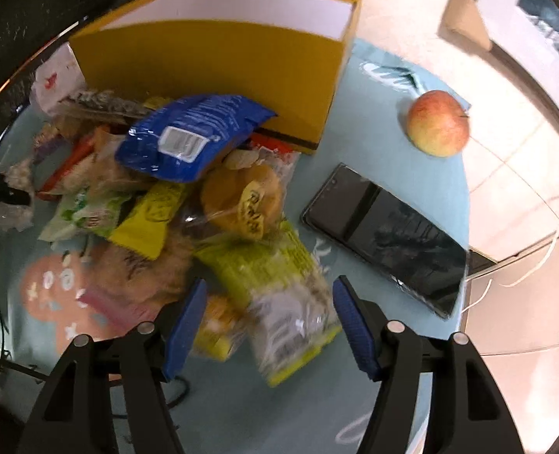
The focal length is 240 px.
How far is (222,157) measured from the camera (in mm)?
147

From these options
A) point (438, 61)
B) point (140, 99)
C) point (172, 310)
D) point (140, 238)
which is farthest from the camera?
point (438, 61)

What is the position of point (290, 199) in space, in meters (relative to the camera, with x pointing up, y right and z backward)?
(0.023, 0.010, -0.199)

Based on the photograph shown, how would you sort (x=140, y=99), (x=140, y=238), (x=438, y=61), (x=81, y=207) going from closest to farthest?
(x=140, y=238) → (x=81, y=207) → (x=140, y=99) → (x=438, y=61)

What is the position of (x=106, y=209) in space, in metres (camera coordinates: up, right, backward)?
(0.013, -0.135, -0.151)

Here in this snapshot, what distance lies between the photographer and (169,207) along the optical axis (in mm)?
141

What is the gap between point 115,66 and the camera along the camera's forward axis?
0.552 ft

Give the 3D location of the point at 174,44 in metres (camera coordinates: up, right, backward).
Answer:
(0.147, -0.085, -0.138)

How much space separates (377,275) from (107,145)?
0.777 feet

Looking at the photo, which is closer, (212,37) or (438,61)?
(212,37)

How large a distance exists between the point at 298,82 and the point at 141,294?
17.5 cm

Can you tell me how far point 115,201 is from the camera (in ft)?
0.507

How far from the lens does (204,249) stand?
0.141 meters

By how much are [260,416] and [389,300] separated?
0.131 metres

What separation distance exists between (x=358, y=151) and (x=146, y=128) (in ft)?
0.642

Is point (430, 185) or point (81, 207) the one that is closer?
point (81, 207)

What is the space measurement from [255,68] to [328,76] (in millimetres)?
54

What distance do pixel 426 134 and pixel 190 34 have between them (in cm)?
24.2

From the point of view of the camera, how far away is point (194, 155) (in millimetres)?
117

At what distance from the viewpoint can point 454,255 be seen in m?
0.178

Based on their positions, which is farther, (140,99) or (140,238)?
(140,99)

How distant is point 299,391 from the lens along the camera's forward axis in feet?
0.456

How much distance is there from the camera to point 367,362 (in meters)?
0.067
